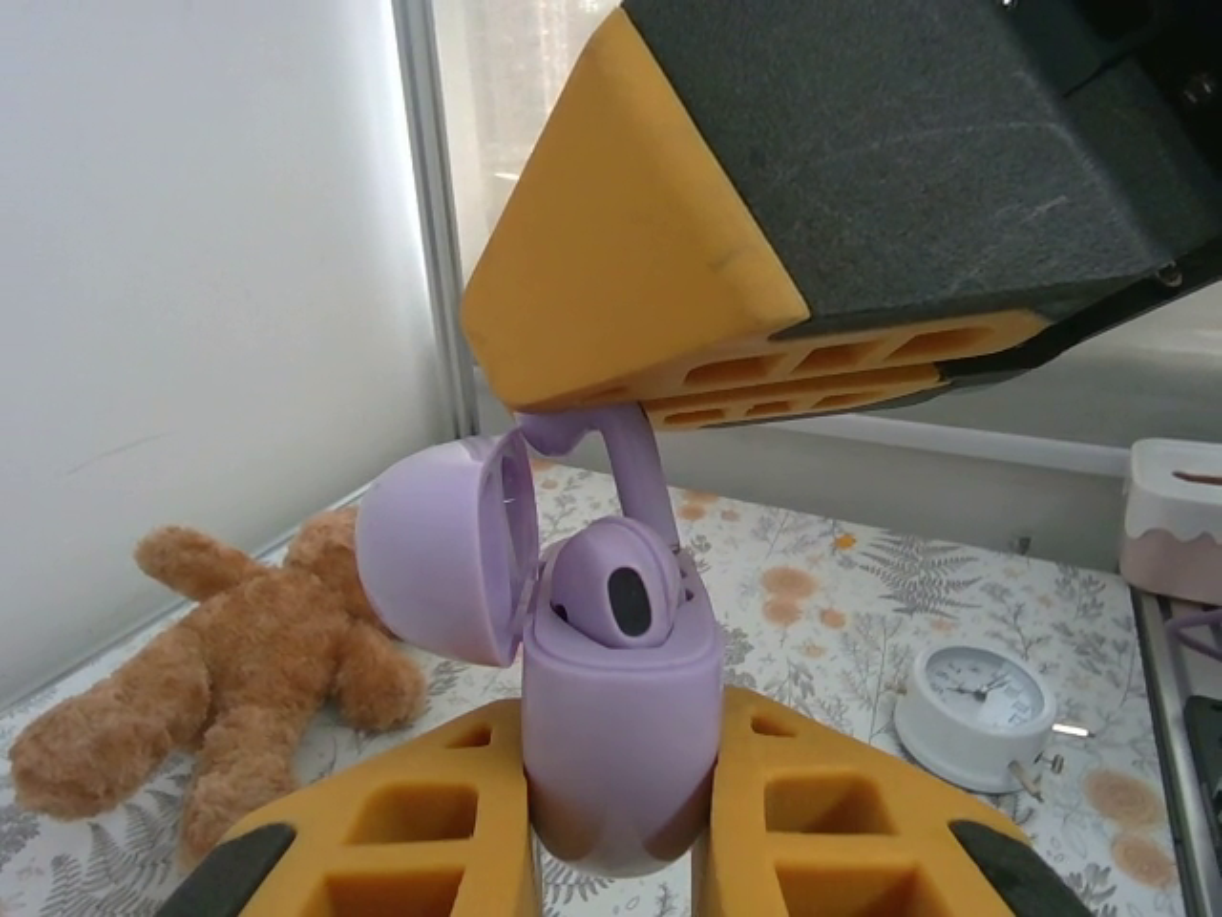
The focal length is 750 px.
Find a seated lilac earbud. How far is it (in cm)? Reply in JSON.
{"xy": [617, 583], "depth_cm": 7.1}
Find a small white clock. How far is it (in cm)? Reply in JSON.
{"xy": [974, 711], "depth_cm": 44.1}
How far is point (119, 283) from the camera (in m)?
0.603
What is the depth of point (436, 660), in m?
0.559
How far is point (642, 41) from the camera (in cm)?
7.2
